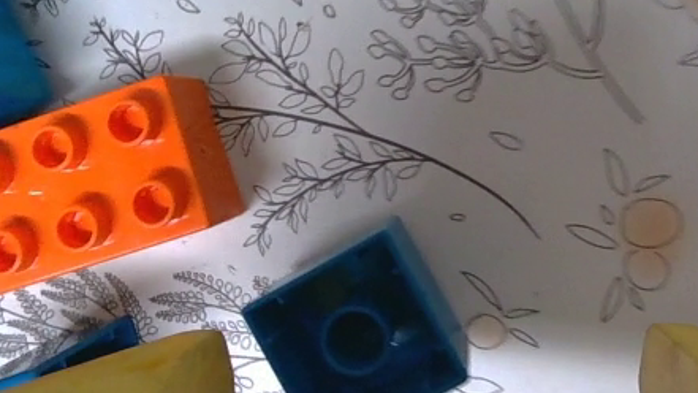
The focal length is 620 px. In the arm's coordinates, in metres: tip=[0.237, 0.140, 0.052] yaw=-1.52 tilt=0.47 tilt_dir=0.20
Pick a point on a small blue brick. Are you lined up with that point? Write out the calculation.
Small blue brick: at (356, 349)
Going straight down, the gripper lands at: (448, 293)
Offset right in the picture ~ -0.020 m
Offset up in the picture ~ -0.011 m
Picture right, in the arm's axes = (cos(yaw), sin(yaw)) = (cos(-1.52), sin(-1.52)) = (0.051, -0.999)
Picture up, in the arm's axes = (-sin(yaw), cos(yaw)) = (0.999, 0.051)
Move = offset right * picture right + offset up * picture up = -0.020 * (0.051, -0.999) + (-0.011) * (0.999, 0.051) = (-0.012, 0.019) m
New position = tip + move = (0.237, 0.140) + (-0.012, 0.019) = (0.225, 0.159) m
Distance to move = sqrt((-0.012)**2 + 0.019**2) = 0.022 m
Lined up (within 0.02 m)? 0.022 >= 0.02, so no
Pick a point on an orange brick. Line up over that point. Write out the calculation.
Orange brick: at (62, 192)
Going straight down, the gripper lands at: (448, 293)
Offset right in the picture ~ -0.074 m
Offset up in the picture ~ 0.024 m
Picture right, in the arm's axes = (cos(yaw), sin(yaw)) = (cos(-1.52), sin(-1.52)) = (0.051, -0.999)
Picture up, in the arm's axes = (-sin(yaw), cos(yaw)) = (0.999, 0.051)
Move = offset right * picture right + offset up * picture up = -0.074 * (0.051, -0.999) + 0.024 * (0.999, 0.051) = (0.020, 0.075) m
New position = tip + move = (0.237, 0.140) + (0.020, 0.075) = (0.257, 0.215) m
Distance to move = sqrt(0.020**2 + 0.075**2) = 0.078 m
Already lined up (within 0.02 m)? 0.078 >= 0.02, so no
